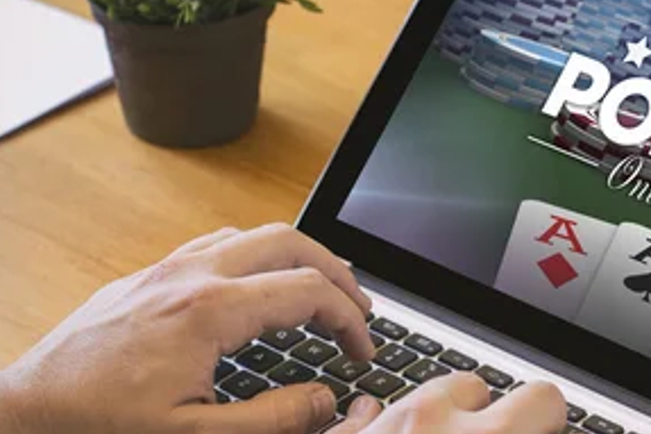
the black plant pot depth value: 1.5 m.
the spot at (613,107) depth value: 1.4 m.
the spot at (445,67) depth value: 1.4 m.
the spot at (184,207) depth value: 1.5 m.
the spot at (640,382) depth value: 1.3 m.
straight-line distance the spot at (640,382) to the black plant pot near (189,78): 0.4 m.
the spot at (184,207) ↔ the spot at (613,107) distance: 0.3 m.
